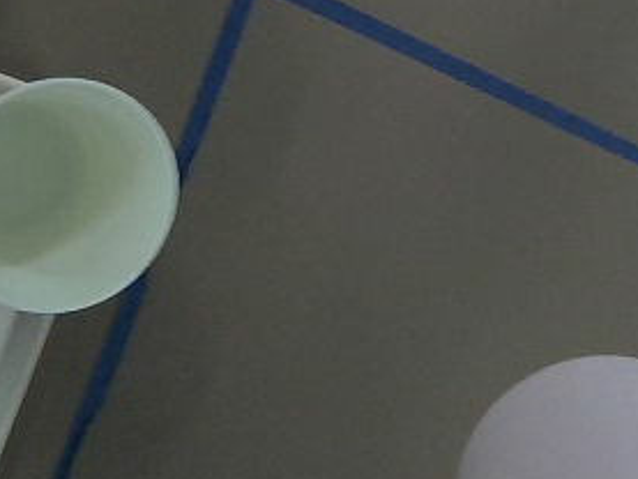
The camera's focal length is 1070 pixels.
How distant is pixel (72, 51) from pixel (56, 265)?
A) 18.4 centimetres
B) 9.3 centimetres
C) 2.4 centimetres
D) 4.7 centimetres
B
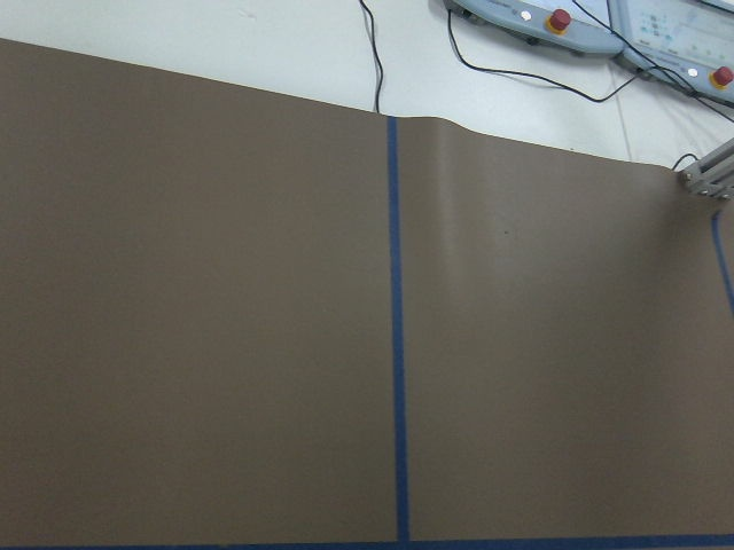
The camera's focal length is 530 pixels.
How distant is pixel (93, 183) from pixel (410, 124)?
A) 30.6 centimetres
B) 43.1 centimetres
A
